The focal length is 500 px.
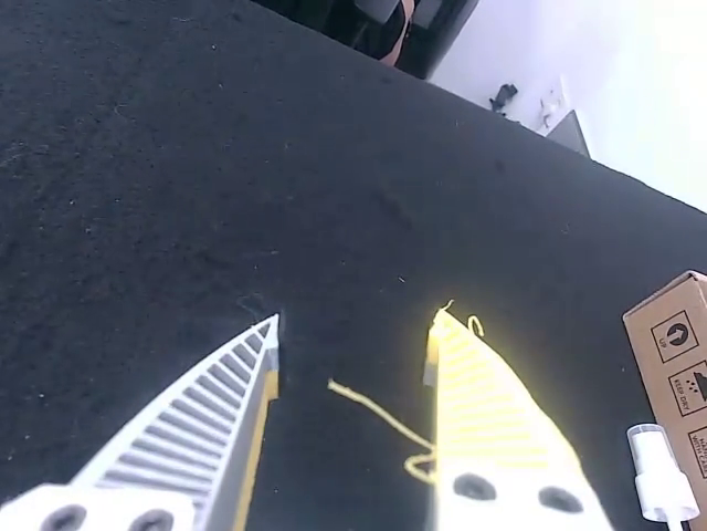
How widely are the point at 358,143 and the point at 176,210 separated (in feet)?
0.481

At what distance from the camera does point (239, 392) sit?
103 mm

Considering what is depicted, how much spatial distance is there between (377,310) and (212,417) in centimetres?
17.7

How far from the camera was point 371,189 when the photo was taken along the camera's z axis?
32.7 cm

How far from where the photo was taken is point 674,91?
100.6cm

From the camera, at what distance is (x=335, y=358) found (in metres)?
0.238

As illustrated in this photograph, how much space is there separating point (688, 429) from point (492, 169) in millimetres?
216

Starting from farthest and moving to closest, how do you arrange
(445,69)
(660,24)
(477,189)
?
(445,69), (660,24), (477,189)

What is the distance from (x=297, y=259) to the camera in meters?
0.269

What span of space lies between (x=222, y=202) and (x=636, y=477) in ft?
0.848

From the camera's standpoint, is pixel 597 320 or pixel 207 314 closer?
pixel 207 314

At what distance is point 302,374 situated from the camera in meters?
0.226

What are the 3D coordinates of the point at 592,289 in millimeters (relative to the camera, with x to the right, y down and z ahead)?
(175, 21, 345)

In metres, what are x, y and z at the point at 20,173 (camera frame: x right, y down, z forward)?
(-0.152, -0.041, 0.242)

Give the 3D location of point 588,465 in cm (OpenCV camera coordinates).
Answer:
(12.6, 10.3, 25.3)

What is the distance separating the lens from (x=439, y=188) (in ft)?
1.162

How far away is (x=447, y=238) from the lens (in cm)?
32.4

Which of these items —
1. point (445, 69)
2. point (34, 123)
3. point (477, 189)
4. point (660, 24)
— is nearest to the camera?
point (34, 123)

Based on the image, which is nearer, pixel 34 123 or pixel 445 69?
pixel 34 123

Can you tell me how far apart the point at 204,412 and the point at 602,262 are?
351 mm

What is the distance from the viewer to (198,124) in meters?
0.309

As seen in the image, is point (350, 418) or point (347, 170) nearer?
point (350, 418)

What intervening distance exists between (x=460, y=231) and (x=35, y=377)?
250mm
